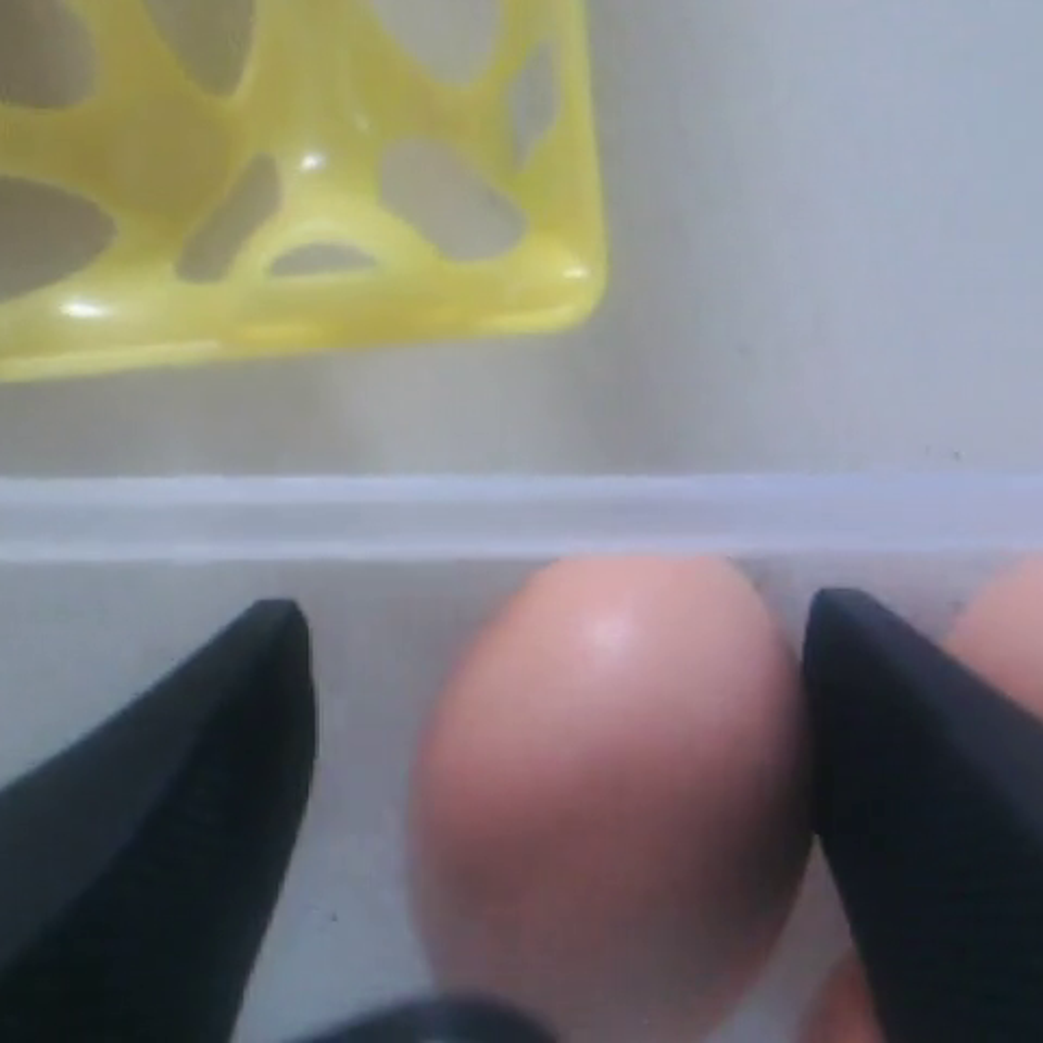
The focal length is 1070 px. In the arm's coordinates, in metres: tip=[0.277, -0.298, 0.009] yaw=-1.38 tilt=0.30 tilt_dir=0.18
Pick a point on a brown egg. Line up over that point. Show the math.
Brown egg: pixel (611, 815)
Spot straight below the gripper: (566, 757)
Gap right in the picture ≈ 0.004 m
Gap up in the picture ≈ -0.001 m
Picture right, in the arm's axes = (cos(yaw), sin(yaw)) = (cos(-1.38), sin(-1.38)) = (0.190, -0.982)
Picture up, in the arm's axes = (-sin(yaw), cos(yaw)) = (0.982, 0.190)
Move = gap right * picture right + gap up * picture up = 0.004 * (0.190, -0.982) + (-0.001) * (0.982, 0.190) = (0.000, -0.004) m
Goal = tip + move = (0.277, -0.298) + (0.000, -0.004) = (0.277, -0.302) m
Length of the move = sqrt(0.000^2 + (-0.004)^2) = 0.004 m
Lined up to begin with (within 0.02 m)? 0.004 < 0.02, so yes
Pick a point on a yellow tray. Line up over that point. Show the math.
Yellow tray: pixel (109, 183)
Spot straight below the gripper: (566, 757)
Gap right in the picture ≈ -0.055 m
Gap up in the picture ≈ 0.067 m
Picture right, in the arm's axes = (cos(yaw), sin(yaw)) = (cos(-1.38), sin(-1.38)) = (0.190, -0.982)
Picture up, in the arm's axes = (-sin(yaw), cos(yaw)) = (0.982, 0.190)
Move = gap right * picture right + gap up * picture up = -0.055 * (0.190, -0.982) + 0.067 * (0.982, 0.190) = (0.055, 0.067) m
Goal = tip + move = (0.277, -0.298) + (0.055, 0.067) = (0.332, -0.231) m
Length of the move = sqrt(0.055^2 + 0.067^2) = 0.087 m
Lined up to begin with (within 0.02 m)? 0.087 >= 0.02, so no
